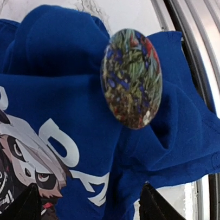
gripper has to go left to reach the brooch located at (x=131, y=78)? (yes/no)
no
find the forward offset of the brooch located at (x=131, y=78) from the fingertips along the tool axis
7 millimetres
